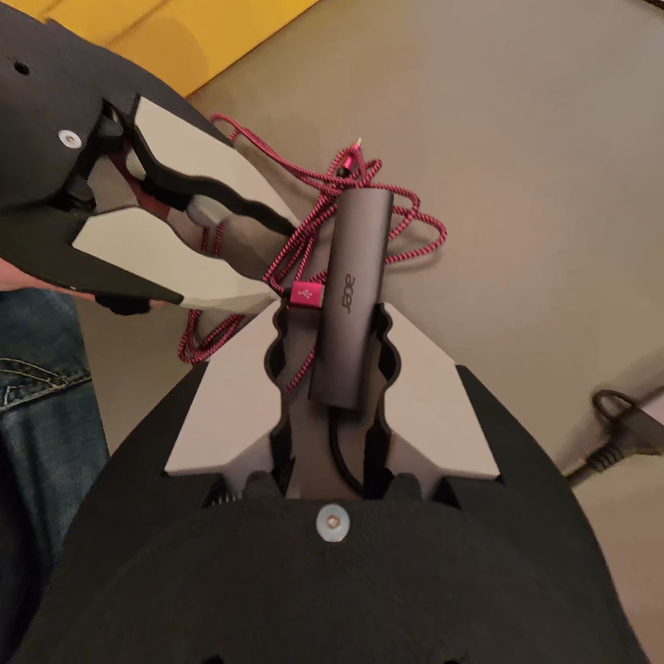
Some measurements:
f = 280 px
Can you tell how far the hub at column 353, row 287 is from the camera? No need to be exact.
Approx. 0.14 m

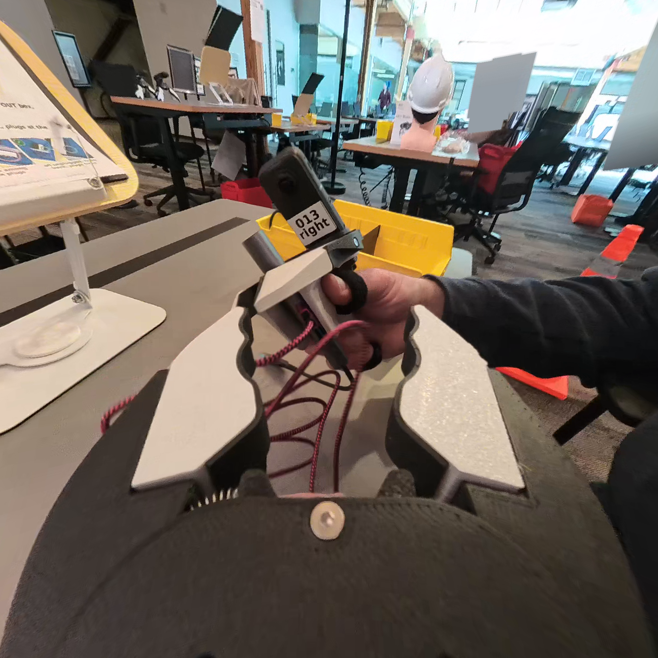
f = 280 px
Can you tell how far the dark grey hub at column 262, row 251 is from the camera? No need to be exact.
Approx. 0.17 m

